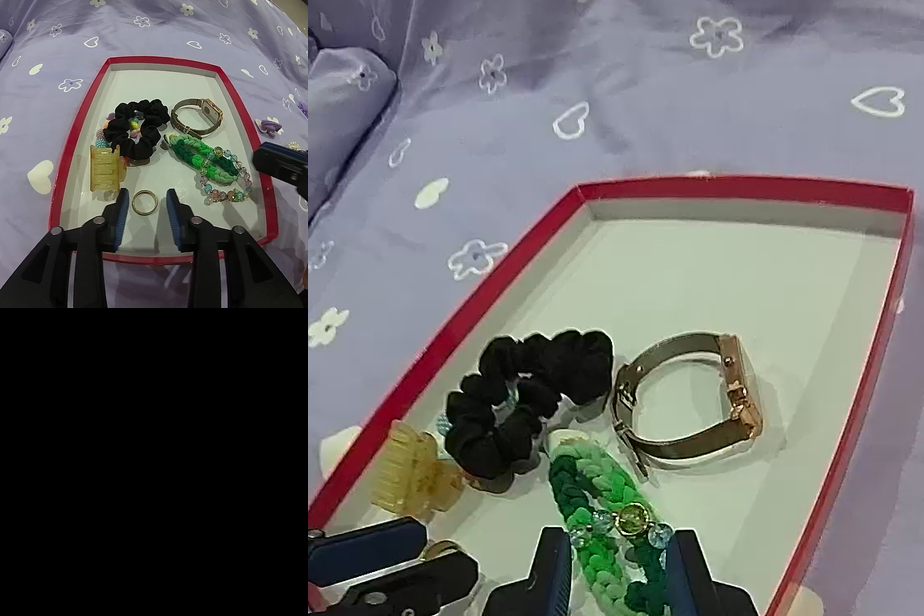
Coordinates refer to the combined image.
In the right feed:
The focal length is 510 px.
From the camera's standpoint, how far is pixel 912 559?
12.1cm

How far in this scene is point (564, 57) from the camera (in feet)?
1.394

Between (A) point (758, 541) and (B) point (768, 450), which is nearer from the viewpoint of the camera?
(A) point (758, 541)

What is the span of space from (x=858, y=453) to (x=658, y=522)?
0.238ft

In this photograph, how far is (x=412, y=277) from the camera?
35.7cm

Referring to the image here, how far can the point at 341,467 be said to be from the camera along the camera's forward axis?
220mm

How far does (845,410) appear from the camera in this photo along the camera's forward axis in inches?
6.71

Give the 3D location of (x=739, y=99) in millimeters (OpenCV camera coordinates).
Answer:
(85, -149, 330)

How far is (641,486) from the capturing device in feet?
0.586

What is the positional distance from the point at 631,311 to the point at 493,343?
0.228 ft

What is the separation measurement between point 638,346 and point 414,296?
184 millimetres

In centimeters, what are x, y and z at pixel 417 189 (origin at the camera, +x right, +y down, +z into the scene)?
(-18.7, -12.0, 45.8)

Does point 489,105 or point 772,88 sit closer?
point 772,88

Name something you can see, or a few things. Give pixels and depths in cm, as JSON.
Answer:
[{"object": "shared red tray", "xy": [763, 506], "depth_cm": 15.5}]

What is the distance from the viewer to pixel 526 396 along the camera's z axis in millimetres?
210

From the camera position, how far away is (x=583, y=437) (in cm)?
19.8

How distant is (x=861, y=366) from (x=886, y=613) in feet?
0.314

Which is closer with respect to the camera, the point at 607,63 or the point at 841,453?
the point at 841,453
